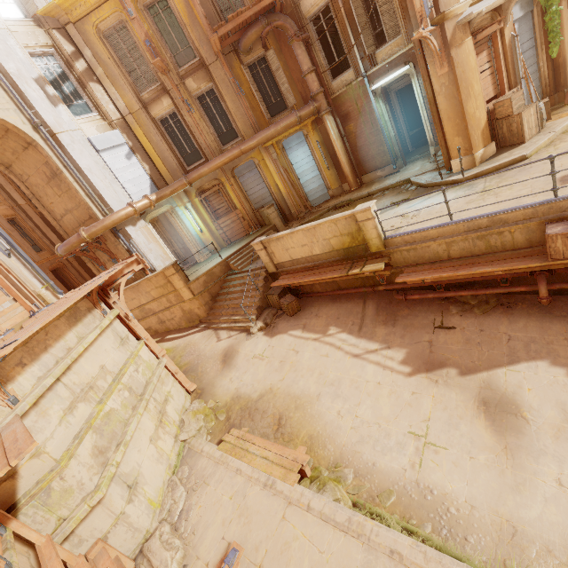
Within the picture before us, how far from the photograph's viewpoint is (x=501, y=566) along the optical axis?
4.06 metres

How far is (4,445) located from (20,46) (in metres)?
15.5

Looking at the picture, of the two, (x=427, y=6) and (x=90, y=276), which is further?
(x=90, y=276)

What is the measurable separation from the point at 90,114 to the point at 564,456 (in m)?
19.5

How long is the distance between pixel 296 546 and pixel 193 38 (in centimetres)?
1846

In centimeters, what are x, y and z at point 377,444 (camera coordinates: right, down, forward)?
(215, 368, 653)

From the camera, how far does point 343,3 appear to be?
35.3 feet

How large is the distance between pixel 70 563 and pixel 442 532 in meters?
6.50

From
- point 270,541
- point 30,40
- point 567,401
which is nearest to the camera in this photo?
point 270,541

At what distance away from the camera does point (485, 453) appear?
223 inches

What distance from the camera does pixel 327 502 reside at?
5.25 metres

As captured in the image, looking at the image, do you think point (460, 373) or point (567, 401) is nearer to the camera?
point (567, 401)

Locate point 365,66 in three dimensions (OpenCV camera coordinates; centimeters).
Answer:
(358, -960, 1252)

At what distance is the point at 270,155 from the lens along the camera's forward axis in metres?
15.0

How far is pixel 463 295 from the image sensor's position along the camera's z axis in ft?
26.3

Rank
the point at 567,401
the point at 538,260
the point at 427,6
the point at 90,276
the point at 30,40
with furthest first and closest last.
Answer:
the point at 90,276, the point at 30,40, the point at 427,6, the point at 538,260, the point at 567,401

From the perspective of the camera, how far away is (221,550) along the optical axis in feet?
18.0

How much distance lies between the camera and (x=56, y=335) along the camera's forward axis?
651 cm

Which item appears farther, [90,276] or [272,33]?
[90,276]

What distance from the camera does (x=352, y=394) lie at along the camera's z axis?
7.79 metres

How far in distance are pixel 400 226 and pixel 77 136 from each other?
45.9ft

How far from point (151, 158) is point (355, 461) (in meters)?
16.1

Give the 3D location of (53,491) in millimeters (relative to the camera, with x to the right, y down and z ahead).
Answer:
(-4197, 3777, 5176)
